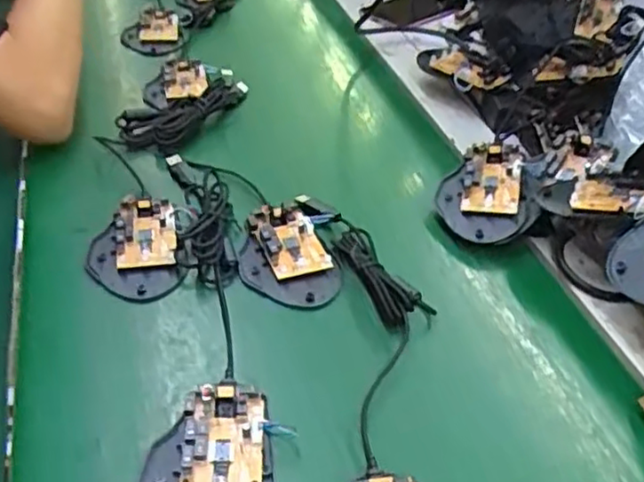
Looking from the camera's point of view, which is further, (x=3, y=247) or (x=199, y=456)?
(x=3, y=247)

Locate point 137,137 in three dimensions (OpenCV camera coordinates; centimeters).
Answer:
(-17.3, -9.7, 62.0)

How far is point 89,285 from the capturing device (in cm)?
49.3

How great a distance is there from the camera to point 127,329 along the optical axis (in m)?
0.46

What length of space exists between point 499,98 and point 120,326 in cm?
44.0

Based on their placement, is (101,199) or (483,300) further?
(101,199)

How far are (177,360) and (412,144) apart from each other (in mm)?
1264

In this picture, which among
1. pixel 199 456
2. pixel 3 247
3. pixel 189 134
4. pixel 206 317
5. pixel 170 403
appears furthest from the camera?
pixel 189 134

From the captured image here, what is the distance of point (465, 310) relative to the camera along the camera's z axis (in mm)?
496

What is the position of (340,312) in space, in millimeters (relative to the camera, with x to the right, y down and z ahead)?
(13, 51, 472)

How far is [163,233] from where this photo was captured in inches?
20.17

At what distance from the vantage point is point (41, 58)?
1.818 feet

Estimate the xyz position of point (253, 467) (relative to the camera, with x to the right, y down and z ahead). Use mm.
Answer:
(-38, 126, 367)

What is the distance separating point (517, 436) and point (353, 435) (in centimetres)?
10.0

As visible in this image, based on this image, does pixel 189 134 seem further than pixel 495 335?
Yes

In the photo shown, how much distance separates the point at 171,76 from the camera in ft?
2.28

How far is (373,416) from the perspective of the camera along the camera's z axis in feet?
1.37

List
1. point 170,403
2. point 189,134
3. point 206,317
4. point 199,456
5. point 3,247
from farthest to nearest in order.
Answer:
point 189,134 → point 3,247 → point 206,317 → point 170,403 → point 199,456

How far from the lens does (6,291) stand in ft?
1.62

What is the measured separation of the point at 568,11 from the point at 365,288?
49.5 cm

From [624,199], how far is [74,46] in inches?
17.83

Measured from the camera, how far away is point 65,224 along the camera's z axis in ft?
1.80

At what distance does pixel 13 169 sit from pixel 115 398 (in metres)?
0.26
